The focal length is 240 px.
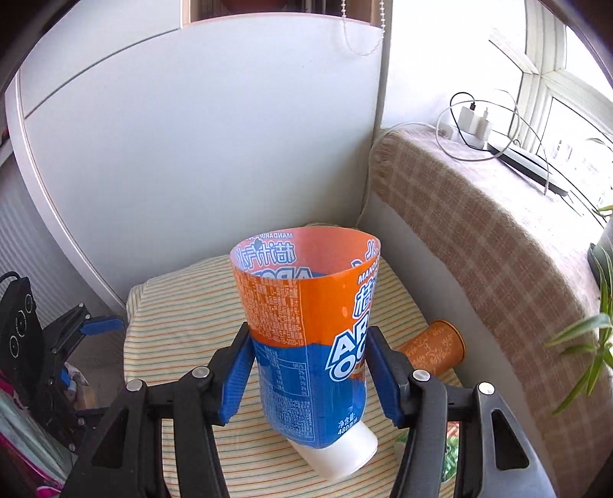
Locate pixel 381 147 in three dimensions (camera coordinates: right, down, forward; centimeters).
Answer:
(12.9, -20.8, 35.9)

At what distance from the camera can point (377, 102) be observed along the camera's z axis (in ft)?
1.075

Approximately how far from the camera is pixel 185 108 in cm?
23.5

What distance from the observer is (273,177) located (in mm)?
373

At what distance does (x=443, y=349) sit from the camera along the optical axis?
227 mm

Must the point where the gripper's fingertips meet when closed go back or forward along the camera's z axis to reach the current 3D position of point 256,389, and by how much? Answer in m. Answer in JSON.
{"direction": "forward", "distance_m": 0.124}

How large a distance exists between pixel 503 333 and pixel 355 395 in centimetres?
26.0

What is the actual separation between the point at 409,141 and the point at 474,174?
0.116 meters

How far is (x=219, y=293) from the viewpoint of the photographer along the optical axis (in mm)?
345

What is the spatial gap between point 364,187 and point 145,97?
431 mm

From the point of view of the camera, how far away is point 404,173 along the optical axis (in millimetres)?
333

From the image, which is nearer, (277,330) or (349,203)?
(277,330)

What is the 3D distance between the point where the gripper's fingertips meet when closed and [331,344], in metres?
0.048

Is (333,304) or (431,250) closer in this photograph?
(333,304)

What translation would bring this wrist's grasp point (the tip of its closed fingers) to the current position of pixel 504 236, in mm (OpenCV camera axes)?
(225, -71, 70)

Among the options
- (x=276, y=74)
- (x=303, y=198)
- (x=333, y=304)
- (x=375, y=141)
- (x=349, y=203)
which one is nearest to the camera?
(x=333, y=304)

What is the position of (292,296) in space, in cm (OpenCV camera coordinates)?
(-0.5, 0.9, 7.4)

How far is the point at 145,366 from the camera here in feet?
0.840

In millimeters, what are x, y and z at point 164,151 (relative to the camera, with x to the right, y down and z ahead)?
(-207, -168, 266)

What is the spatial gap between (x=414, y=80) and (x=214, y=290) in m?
0.507

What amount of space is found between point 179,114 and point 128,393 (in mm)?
331

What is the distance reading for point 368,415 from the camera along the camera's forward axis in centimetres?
23.1

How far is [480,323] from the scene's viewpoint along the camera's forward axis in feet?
0.837

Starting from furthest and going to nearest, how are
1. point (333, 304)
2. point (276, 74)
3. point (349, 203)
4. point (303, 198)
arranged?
1. point (349, 203)
2. point (303, 198)
3. point (276, 74)
4. point (333, 304)

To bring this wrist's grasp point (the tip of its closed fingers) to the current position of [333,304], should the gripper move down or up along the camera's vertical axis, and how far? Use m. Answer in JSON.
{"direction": "up", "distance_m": 0.024}

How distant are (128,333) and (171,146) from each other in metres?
0.296

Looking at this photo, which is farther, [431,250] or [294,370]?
[431,250]
